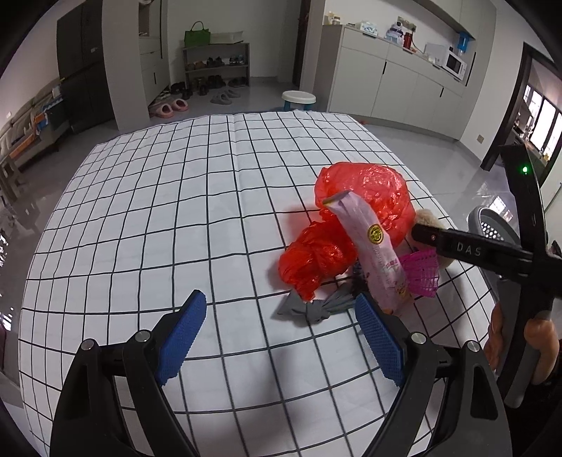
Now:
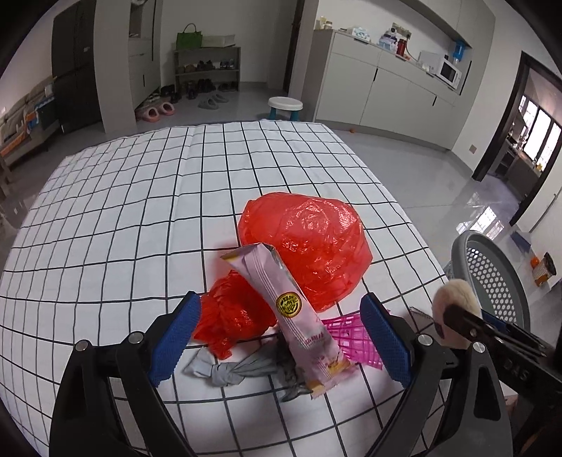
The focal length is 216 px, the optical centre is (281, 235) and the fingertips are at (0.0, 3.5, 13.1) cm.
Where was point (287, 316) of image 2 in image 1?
[375, 243]
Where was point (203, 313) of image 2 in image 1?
[297, 257]
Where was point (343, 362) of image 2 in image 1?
[406, 292]
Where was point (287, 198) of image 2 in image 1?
[358, 164]
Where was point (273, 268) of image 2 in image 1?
[365, 207]
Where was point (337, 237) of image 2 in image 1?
[395, 193]
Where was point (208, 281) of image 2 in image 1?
[285, 237]
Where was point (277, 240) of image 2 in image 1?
[358, 192]
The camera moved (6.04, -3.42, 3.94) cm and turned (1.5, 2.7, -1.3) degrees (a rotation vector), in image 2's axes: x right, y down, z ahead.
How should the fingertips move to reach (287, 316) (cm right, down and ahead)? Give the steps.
Match in image 1: (375, 243)
Lens distortion: too large to triangulate
Estimated depth ~ 11.6 cm
Right of the camera ~ 0.4 cm
Down from the camera ~ 4.6 cm
Offset = (right, down, depth) - fingertips = (0.4, 4.6, 11.6) - (0.0, 3.5, 13.1) = (0.4, 1.1, -1.5) cm
Between the fingers? yes
